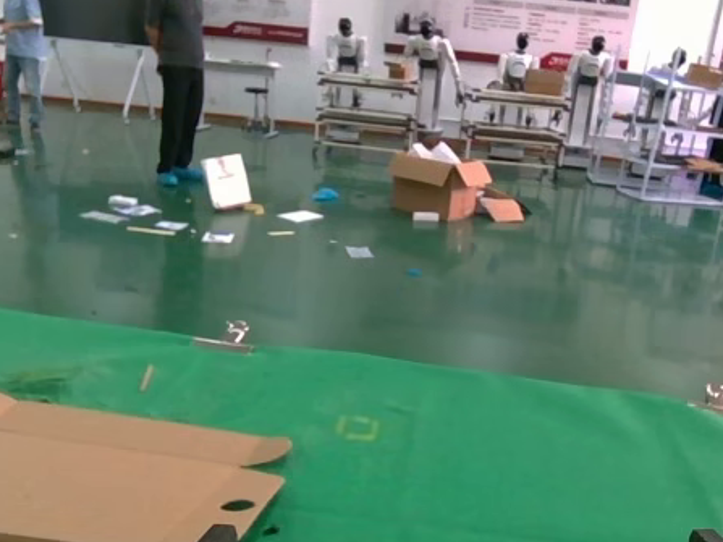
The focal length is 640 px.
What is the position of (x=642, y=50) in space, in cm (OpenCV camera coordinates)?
(233.1, -183.0, 504.1)

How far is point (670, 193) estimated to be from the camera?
16.564 feet

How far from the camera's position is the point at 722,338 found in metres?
2.74

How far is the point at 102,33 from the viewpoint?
6.03 metres

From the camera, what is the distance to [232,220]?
390.5 centimetres

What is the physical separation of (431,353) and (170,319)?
3.418 feet

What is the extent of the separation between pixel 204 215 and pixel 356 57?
8.525ft

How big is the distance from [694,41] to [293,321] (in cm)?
423.7

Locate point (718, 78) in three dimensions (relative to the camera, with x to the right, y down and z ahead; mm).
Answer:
(2676, -1449, 4490)

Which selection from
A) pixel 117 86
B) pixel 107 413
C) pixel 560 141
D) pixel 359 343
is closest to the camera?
pixel 107 413

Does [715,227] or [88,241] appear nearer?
[88,241]

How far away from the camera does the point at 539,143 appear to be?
18.618 ft

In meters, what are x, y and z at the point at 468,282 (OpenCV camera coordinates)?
(0.561, 0.059, 3.293)

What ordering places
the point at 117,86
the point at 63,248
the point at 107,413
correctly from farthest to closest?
1. the point at 117,86
2. the point at 63,248
3. the point at 107,413

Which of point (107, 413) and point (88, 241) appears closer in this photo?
point (107, 413)

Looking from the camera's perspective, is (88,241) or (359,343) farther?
(88,241)

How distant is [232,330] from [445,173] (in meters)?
3.25

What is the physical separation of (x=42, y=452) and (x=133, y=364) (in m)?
0.18

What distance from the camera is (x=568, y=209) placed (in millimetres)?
4630

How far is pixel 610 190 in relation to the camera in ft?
17.25

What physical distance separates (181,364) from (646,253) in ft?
12.42

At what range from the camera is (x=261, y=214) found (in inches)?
161.19

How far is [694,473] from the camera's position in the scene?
1.897 feet
